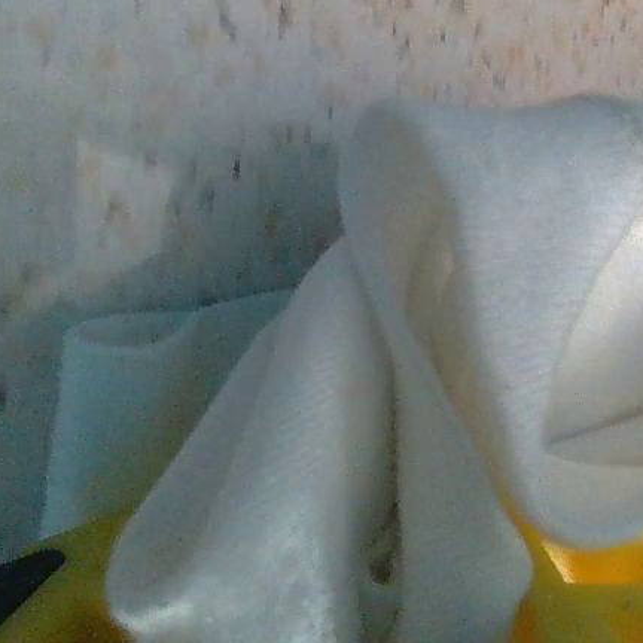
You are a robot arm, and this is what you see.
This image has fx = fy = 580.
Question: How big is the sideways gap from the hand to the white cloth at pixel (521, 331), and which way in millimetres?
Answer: Right: 20 mm

